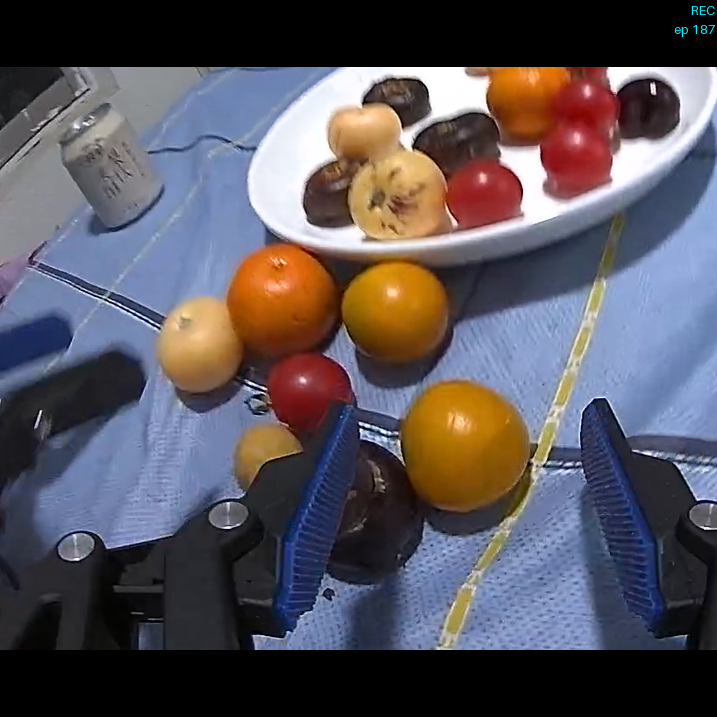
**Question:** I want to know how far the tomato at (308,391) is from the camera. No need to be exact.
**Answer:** 188 millimeters

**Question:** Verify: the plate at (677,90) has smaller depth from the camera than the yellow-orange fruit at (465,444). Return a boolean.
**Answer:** False

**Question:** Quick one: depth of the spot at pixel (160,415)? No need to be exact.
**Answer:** 244 millimeters

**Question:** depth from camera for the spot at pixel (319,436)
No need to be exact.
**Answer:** 111 millimeters

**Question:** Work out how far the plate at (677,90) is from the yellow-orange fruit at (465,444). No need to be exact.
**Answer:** 214 millimeters

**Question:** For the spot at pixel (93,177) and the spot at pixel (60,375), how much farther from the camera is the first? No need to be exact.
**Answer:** 236 millimeters

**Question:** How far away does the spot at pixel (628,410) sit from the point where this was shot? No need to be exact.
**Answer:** 153 millimeters

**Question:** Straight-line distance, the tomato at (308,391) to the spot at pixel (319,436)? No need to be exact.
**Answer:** 79 millimeters

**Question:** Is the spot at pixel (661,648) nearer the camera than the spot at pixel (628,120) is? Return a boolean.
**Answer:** True

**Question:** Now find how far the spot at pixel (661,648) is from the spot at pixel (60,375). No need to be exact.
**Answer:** 176 millimeters

